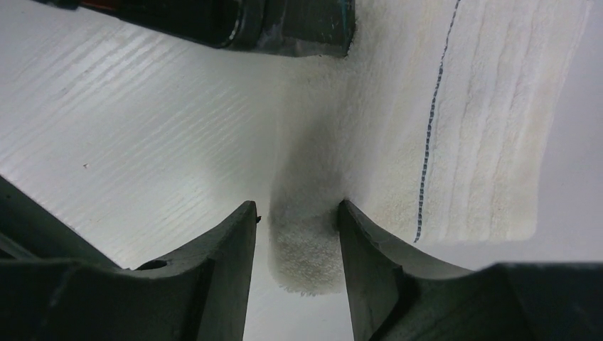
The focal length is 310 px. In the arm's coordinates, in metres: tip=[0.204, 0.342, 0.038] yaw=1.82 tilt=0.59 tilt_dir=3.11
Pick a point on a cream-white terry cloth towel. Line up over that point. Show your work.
Cream-white terry cloth towel: pixel (415, 122)
Going straight down, the gripper lands at: (290, 190)
Gap right in the picture ≈ 0.072 m
Gap up in the picture ≈ 0.035 m
Picture right, in the arm's axes = (cos(yaw), sin(yaw)) = (cos(1.82), sin(1.82)) = (-0.247, 0.969)
Picture up, in the arm's axes = (-sin(yaw), cos(yaw)) = (-0.969, -0.247)
Move = gap right × picture right + gap up × picture up = 0.072 × (-0.247, 0.969) + 0.035 × (-0.969, -0.247) = (-0.052, 0.061) m
Target = tip + move = (0.204, 0.342) + (-0.052, 0.061) = (0.152, 0.403) m
Length of the move = √((-0.052)² + 0.061²) = 0.080 m
Lined up already (within 0.02 m)? 0.080 ≥ 0.02, so no
